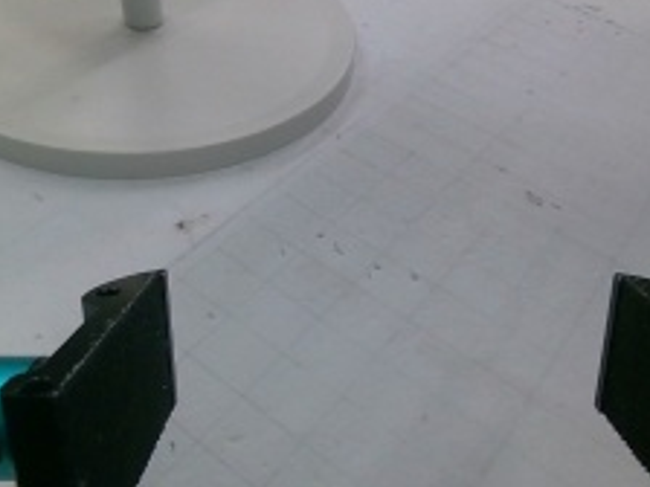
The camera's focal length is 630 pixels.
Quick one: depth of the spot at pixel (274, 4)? 0.340 m.
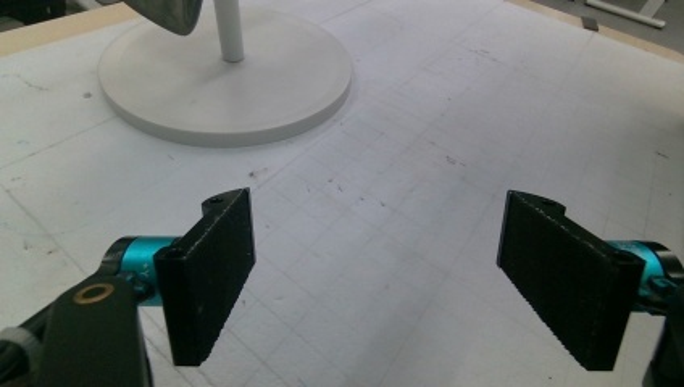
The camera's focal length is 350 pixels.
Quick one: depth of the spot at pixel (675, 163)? 0.299 m.
